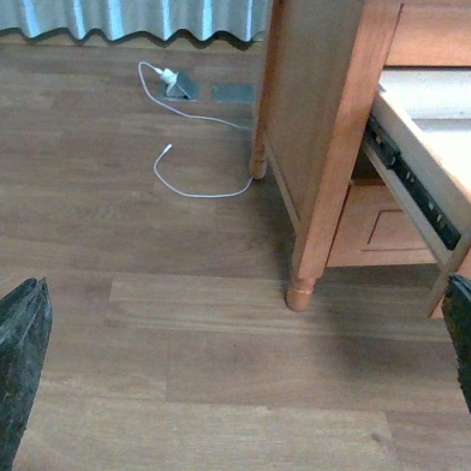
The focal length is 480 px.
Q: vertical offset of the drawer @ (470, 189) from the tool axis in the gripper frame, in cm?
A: down by 10.5 cm
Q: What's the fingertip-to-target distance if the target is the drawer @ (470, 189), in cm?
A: 33.7 cm
